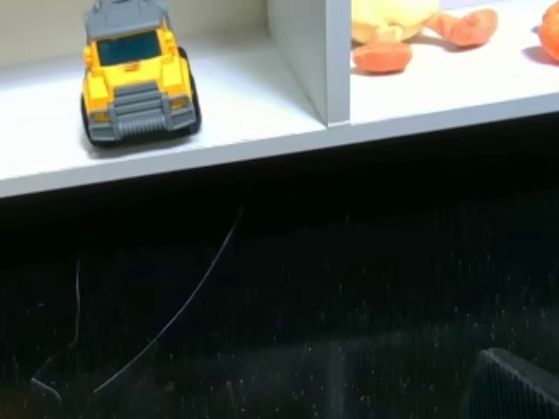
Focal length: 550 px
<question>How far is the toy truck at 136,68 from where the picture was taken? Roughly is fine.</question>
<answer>As far as I can tell, the toy truck at 136,68 is 278 millimeters from the camera.</answer>
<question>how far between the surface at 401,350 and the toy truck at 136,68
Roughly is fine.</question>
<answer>A straight line from the surface at 401,350 to the toy truck at 136,68 would be 199 millimeters long.</answer>
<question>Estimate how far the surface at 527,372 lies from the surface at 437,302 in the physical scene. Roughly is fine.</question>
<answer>The distance separating the surface at 437,302 and the surface at 527,372 is roughly 239 millimeters.</answer>
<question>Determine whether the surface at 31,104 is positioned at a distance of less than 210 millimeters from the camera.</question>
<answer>no</answer>
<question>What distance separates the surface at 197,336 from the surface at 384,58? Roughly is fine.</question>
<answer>Going straight from the surface at 197,336 to the surface at 384,58 covers 197 millimeters.</answer>
